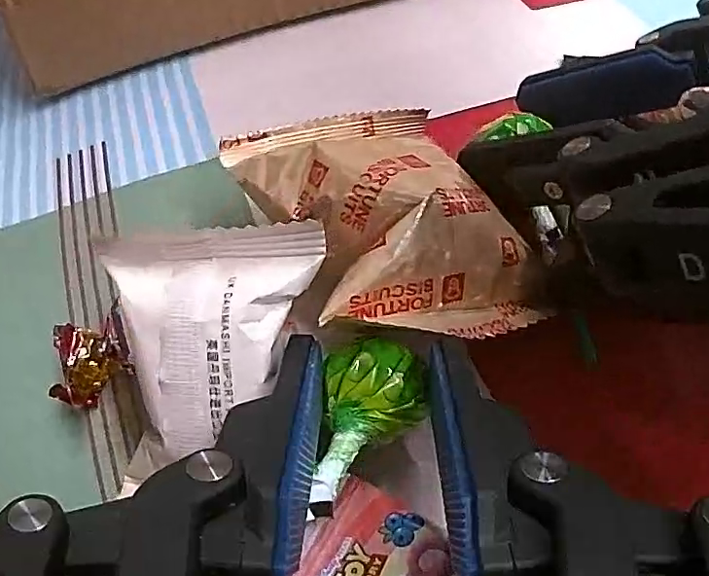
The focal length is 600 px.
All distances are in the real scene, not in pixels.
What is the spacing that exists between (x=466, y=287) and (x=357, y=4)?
0.16 metres

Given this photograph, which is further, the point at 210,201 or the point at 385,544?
the point at 210,201

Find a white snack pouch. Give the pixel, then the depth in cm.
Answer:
(207,322), 11.1 cm

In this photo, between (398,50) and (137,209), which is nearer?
(137,209)

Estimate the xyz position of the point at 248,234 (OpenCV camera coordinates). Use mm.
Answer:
(-21, -10, 119)

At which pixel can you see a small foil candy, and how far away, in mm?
(86, 361), 134 mm

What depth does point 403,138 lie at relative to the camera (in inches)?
5.44

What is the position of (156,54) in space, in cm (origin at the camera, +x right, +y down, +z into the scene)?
(-7.6, -8.6, 20.5)

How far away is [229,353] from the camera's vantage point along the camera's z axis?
4.31 inches

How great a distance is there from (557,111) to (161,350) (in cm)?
13.0

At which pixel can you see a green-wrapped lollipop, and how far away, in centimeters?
(372, 382), 11.8 centimeters

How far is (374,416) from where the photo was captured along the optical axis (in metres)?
0.12

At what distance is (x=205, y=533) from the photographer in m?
0.07

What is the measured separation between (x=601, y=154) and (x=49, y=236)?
15.8 cm

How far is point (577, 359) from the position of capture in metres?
0.15

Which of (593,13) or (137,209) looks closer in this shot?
(137,209)

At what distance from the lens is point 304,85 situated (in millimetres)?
203

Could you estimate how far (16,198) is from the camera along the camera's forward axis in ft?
0.59

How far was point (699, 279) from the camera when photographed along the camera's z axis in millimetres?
81

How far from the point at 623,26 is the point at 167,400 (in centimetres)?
23.2
